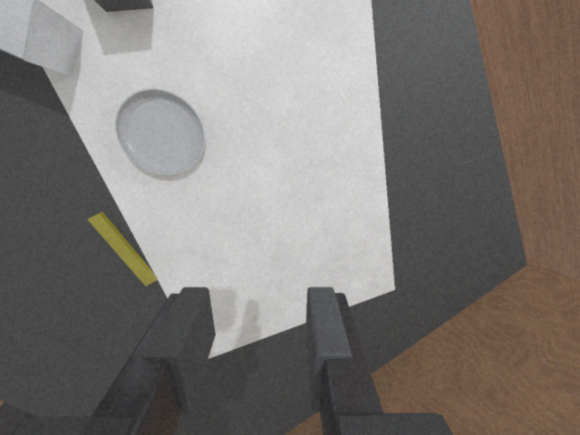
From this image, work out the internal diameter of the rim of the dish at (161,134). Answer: Roughly 7.7 centimetres.
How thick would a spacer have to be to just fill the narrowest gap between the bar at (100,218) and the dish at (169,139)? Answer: Roughly 6.9 centimetres.
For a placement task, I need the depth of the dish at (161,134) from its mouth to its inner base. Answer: Roughly 1.0 centimetres.
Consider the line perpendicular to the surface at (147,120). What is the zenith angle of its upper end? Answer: Roughly 0 degrees.
